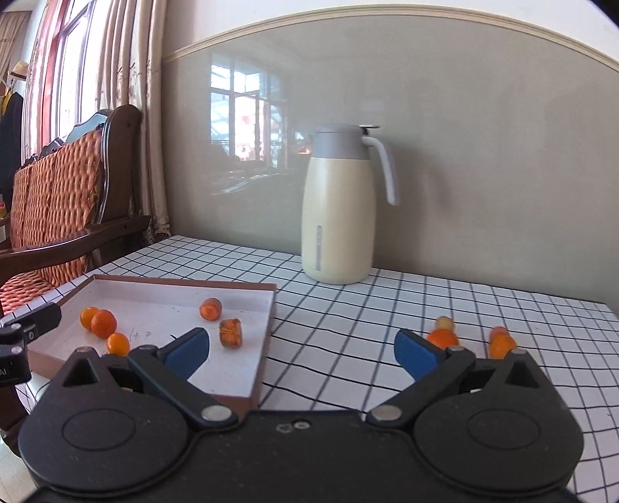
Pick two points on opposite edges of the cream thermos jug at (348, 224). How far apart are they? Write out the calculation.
Actual size ≈ 26.6 cm
Endpoints: (346, 284), (353, 124)
Size in pixels = √((353 − 346)² + (284 − 124)²) = 160 px
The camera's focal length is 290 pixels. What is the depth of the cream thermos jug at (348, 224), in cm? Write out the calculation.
Depth = focal length × actual size ÷ size in pixels = 290 × 26.6 ÷ 160 = 48.2 cm
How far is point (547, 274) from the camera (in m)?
0.443
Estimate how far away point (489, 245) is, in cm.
48.9
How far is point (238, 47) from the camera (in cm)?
55.5
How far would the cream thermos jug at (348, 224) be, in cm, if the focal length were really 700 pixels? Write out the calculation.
Depth = focal length × actual size ÷ size in pixels = 700 × 26.6 ÷ 160 = 116.4 cm
